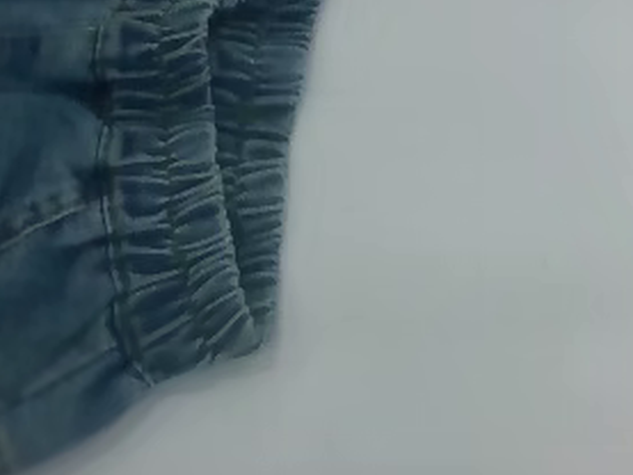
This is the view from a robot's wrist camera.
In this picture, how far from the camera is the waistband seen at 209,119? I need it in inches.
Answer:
That's 19.7 inches.
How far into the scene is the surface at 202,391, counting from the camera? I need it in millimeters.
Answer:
Estimated at 445 millimeters.
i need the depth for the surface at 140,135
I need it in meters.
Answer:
Approximately 0.496 meters.
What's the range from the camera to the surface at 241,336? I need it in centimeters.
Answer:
The surface at 241,336 sits about 45.0 centimeters away.
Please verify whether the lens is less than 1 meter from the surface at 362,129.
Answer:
Yes
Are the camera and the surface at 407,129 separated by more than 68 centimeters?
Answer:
No
